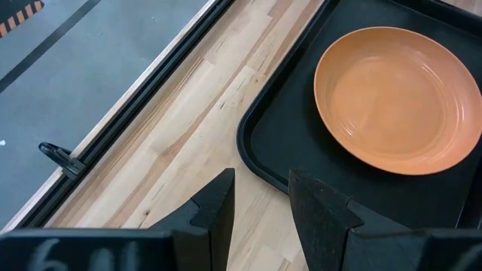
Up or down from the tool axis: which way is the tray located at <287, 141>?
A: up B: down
B
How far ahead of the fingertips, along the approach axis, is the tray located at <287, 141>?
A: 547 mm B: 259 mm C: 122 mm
B
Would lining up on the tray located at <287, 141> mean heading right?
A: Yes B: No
A
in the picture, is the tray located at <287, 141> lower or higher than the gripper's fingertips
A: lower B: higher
B
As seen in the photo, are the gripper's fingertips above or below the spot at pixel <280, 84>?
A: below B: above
A
